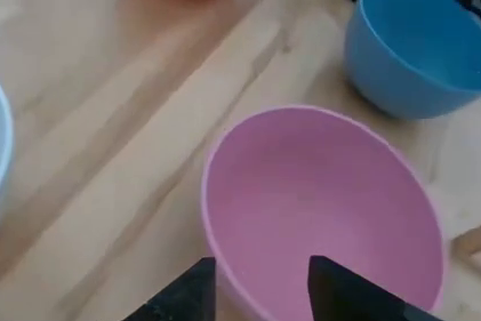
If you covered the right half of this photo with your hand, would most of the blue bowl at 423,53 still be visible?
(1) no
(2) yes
(1) no
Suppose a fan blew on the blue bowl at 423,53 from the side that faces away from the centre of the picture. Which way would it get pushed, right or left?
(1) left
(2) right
(1) left
